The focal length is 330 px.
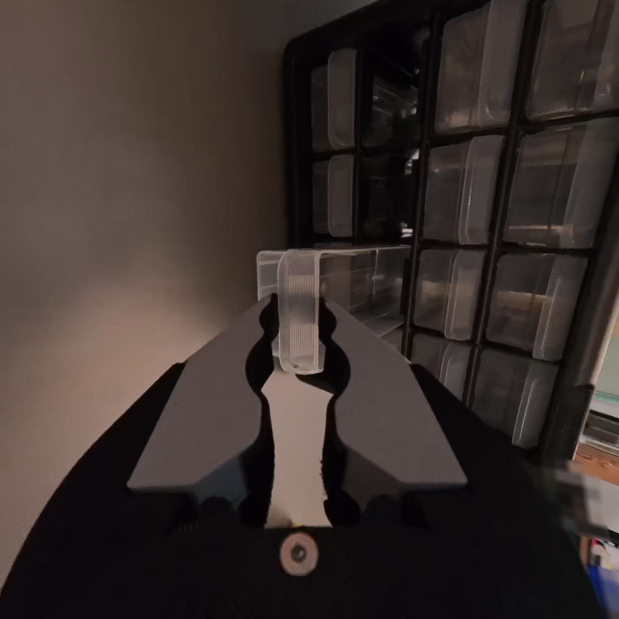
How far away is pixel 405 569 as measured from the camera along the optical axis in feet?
0.153

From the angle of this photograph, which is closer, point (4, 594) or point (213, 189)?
point (4, 594)

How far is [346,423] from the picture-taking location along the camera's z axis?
0.075 meters

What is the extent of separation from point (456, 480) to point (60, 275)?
0.190 m

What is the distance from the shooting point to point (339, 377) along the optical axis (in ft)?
0.323

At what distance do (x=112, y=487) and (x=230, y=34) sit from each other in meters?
0.257

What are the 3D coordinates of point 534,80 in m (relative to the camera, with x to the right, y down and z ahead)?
(0.109, -0.110, 0.167)

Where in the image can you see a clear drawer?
[357, 282]

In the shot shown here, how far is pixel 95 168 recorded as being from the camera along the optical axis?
16.8cm

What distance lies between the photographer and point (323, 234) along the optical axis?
10.64 inches

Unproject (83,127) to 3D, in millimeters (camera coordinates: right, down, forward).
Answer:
(-110, -87, 162)

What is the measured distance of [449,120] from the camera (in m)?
0.195

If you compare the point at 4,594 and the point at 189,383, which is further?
the point at 189,383

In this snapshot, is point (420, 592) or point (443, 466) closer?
point (420, 592)

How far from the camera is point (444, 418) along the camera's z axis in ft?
0.251

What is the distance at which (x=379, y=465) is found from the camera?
6.6 centimetres

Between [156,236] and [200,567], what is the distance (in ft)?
0.613

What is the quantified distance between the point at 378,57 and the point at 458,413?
23.5 centimetres
